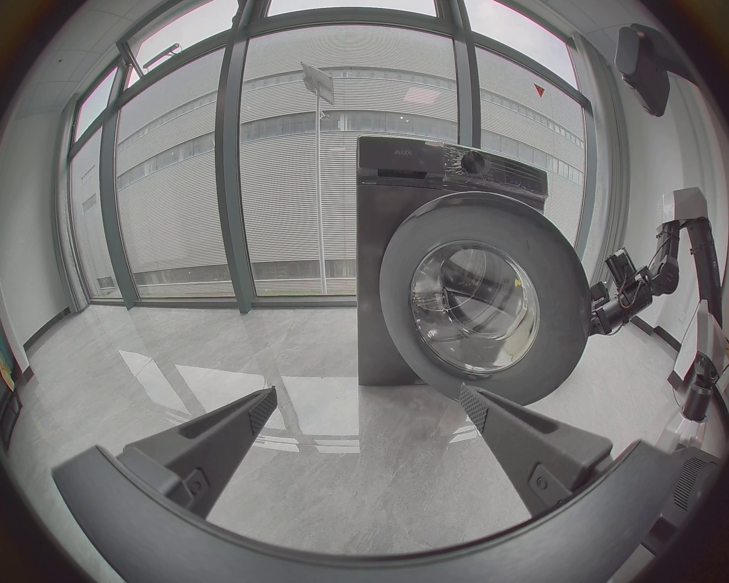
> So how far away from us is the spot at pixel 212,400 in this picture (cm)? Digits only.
61.3
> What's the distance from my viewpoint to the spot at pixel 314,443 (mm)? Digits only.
524
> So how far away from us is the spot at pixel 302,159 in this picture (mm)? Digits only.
1011
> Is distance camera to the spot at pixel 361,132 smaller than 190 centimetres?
Yes.
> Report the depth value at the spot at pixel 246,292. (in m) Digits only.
1.251
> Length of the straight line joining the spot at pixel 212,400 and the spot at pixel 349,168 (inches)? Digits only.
53.2
